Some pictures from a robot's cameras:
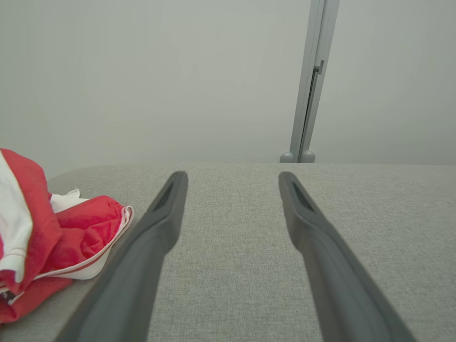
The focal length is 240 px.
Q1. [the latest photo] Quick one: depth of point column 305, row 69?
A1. 0.601 m

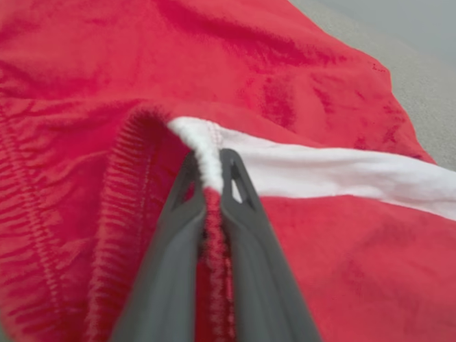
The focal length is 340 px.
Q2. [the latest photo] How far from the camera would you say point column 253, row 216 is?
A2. 0.080 m

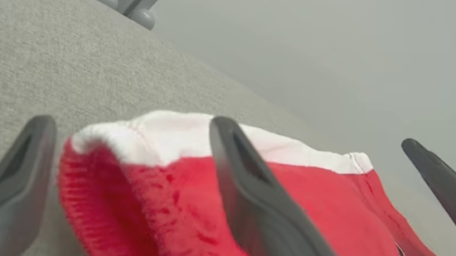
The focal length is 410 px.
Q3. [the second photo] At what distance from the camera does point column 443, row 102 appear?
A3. 0.359 m

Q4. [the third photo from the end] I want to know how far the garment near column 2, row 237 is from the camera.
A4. 0.181 m

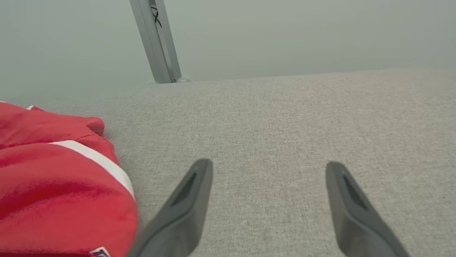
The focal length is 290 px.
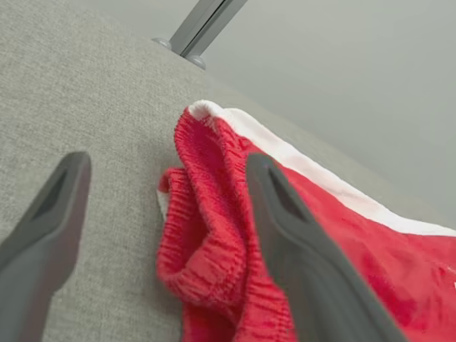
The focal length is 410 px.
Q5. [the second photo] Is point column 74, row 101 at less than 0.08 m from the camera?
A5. no

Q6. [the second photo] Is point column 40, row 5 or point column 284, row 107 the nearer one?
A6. point column 40, row 5

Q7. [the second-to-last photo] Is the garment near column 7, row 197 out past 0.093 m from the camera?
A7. yes

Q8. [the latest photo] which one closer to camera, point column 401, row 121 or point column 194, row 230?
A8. point column 194, row 230

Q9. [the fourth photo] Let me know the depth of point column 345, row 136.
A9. 0.252 m

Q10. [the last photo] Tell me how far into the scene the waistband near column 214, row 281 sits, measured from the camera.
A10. 0.150 m

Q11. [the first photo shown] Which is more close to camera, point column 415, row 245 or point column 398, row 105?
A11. point column 415, row 245

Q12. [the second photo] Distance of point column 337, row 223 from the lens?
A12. 0.148 m

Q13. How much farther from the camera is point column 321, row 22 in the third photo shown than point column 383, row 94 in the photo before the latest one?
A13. 0.365 m

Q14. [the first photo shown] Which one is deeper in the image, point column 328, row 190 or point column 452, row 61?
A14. point column 452, row 61

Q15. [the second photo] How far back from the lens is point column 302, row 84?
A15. 0.187 m

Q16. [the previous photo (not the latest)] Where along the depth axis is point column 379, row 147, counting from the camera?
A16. 0.233 m

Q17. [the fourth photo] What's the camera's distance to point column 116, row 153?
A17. 0.274 m

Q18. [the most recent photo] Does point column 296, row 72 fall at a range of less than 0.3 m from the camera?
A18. no

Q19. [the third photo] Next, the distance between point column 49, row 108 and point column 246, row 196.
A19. 0.112 m

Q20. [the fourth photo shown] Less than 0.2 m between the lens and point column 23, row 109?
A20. no

